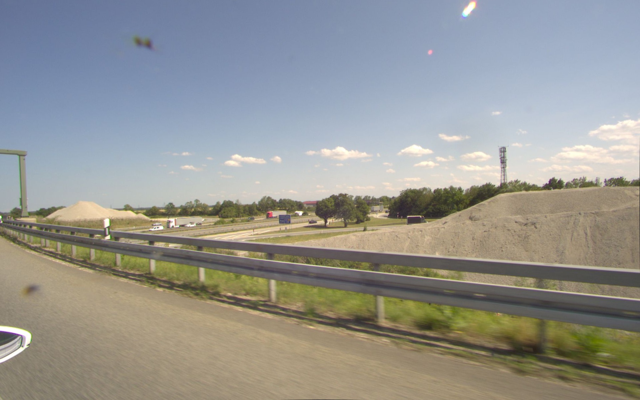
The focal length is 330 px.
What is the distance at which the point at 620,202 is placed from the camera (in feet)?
115

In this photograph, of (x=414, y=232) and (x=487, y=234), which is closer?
(x=487, y=234)

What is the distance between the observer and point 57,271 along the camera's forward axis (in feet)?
27.6

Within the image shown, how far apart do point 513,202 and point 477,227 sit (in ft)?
33.1

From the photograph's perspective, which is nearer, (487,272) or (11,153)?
(487,272)

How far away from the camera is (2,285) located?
22.2 ft

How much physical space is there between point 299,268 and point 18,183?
29106mm

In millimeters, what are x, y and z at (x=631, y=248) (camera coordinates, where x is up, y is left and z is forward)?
(-3090, -23897, 25102)

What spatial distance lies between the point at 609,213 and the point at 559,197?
1007 cm

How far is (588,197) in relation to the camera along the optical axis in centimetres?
3665

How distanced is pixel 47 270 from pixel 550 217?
1454 inches

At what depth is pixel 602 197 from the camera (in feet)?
119

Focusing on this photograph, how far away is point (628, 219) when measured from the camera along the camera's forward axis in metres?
27.3

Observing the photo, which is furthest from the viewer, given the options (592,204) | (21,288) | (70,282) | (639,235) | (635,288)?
(592,204)

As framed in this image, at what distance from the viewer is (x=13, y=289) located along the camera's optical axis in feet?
21.3

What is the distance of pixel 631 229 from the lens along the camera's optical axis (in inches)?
1040

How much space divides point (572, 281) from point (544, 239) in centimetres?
512

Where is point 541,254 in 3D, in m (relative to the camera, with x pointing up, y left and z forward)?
(-4.02, -19.29, 28.51)

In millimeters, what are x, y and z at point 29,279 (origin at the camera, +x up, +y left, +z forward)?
(-1588, 6549, 7357)

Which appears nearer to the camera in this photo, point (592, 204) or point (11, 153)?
point (11, 153)

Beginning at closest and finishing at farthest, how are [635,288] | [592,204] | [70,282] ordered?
[70,282], [635,288], [592,204]

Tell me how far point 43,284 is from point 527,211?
144ft

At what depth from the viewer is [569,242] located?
28234 mm
